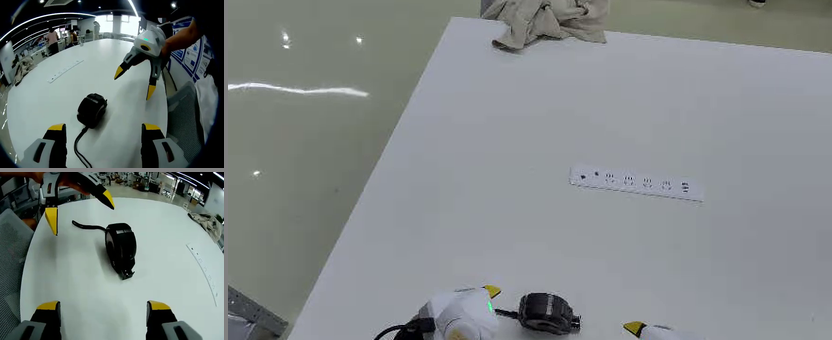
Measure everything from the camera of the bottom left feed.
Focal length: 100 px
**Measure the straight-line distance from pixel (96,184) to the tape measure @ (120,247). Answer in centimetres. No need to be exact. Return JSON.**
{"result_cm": 15}

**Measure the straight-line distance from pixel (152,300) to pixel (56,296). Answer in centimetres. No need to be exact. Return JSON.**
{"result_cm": 20}

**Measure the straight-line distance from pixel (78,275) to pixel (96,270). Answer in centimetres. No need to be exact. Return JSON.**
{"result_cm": 4}

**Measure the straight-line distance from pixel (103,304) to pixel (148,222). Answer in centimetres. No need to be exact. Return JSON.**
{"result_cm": 35}

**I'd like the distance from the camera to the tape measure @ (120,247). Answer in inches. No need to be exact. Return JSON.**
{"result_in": 7}

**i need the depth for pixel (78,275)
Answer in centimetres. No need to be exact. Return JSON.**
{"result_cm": 20}

